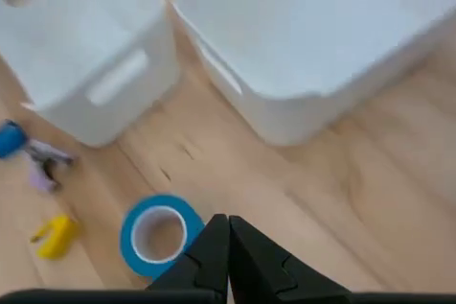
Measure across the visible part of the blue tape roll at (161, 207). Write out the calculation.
Physical size ~ 6.1 cm
Edges: (127, 263), (184, 201)
Size in pixels = sqrt((184 - 127)**2 + (263 - 201)**2) = 84 px
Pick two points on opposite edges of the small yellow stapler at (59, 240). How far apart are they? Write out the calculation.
Physical size ~ 2.9 cm
Edges: (43, 226), (68, 248)
Size in pixels = sqrt((68 - 43)**2 + (248 - 226)**2) = 33 px
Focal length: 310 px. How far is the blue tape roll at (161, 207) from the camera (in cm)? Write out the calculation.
Distance from the camera = focal length * physical size / size in pixels = 310 * 6.1 / 84 = 22.5 cm
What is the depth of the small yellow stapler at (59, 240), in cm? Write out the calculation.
Distance from the camera = focal length * physical size / size in pixels = 310 * 2.9 / 33 = 27.2 cm
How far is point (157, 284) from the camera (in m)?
0.06
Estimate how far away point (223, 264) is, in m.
0.07
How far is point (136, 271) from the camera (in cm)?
22.3
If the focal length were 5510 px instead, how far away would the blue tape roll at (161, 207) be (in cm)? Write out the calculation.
Distance from the camera = focal length * physical size / size in pixels = 5510 * 6.1 / 84 = 400.1 cm
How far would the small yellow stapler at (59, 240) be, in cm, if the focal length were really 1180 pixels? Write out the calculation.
Distance from the camera = focal length * physical size / size in pixels = 1180 * 2.9 / 33 = 103.7 cm
